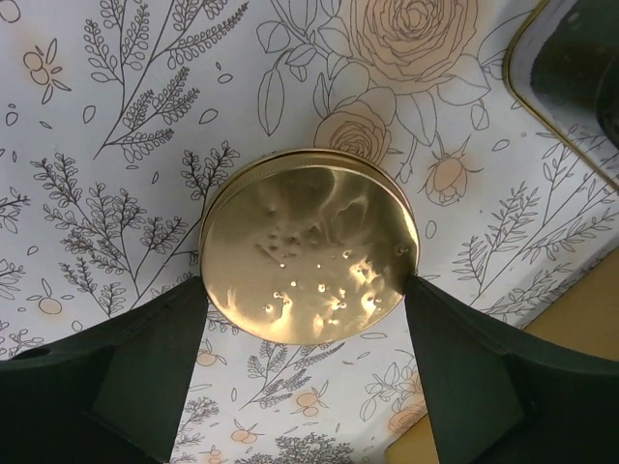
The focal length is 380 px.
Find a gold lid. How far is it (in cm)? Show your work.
Location: (310, 241)
Endpoints: (200, 246), (418, 246)
Size in the image = 418 - 200 = 218 px
Physical size ≈ 7.7 cm
Depth = focal length × physical size / size in the image = 380 × 7.7 / 218 = 13.4 cm
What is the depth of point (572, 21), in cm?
9.7
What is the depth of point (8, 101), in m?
0.114
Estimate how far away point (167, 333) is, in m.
0.108
